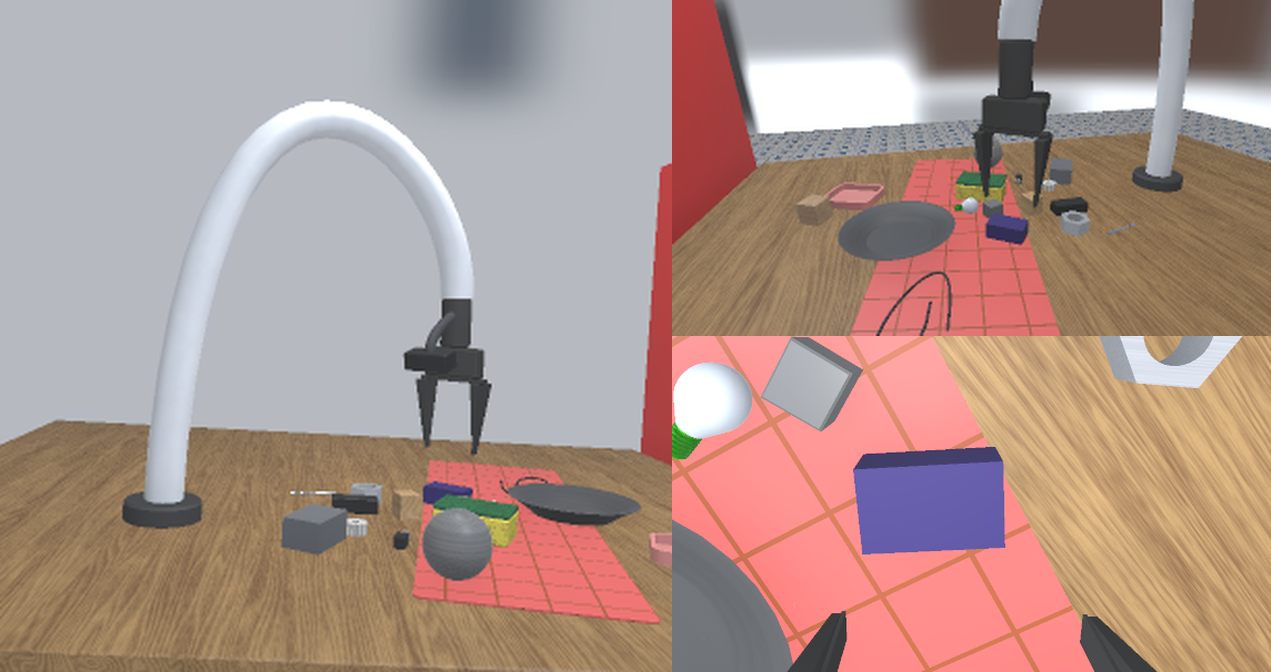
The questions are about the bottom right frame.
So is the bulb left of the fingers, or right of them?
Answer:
left
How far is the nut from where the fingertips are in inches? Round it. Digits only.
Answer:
5
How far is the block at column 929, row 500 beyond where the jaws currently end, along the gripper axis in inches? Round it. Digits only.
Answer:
2
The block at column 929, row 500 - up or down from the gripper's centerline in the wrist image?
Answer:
up
